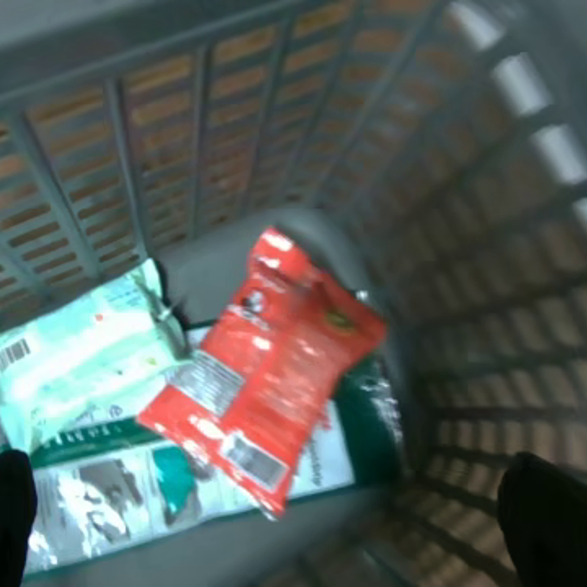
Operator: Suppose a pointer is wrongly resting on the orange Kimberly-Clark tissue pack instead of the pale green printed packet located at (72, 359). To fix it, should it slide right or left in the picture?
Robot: Left
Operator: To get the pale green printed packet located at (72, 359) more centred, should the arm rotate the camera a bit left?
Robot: Yes
